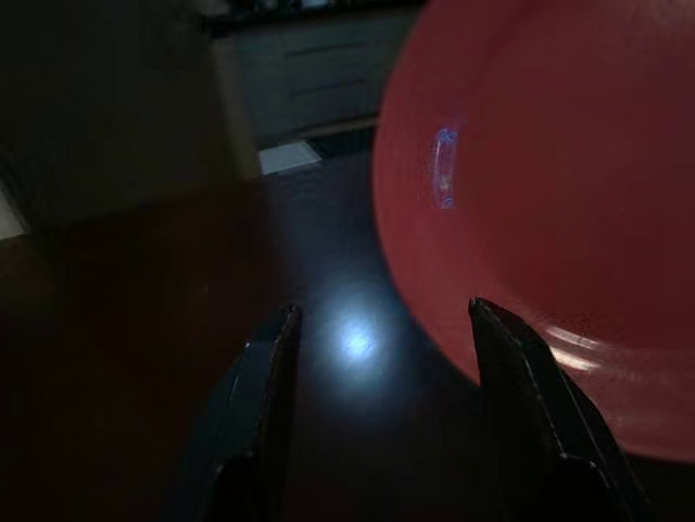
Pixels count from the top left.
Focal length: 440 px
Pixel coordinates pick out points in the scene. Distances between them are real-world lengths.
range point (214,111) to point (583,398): 97.1 cm.
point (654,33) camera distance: 16.5 cm.
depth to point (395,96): 20.0 cm.
